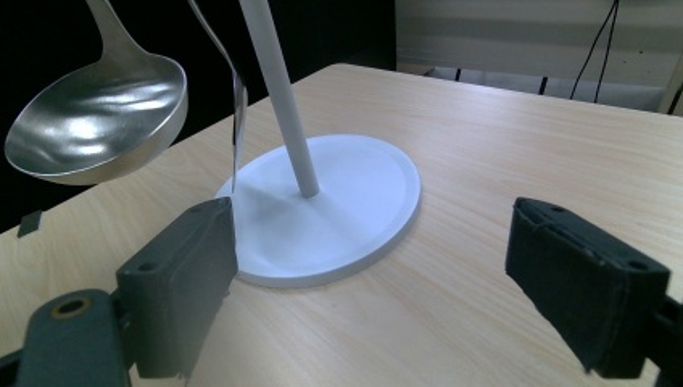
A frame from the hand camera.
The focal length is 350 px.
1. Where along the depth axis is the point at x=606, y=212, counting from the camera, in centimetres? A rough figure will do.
Close to 26cm.
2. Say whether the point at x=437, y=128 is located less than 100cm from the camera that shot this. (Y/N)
Y
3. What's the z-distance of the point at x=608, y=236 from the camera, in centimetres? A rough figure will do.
It's 7cm away.
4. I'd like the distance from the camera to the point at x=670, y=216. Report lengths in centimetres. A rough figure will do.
The point at x=670, y=216 sits about 25cm away.
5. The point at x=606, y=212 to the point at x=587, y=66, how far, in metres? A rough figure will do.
It's about 1.17m.
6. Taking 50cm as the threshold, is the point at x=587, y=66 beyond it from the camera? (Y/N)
Y
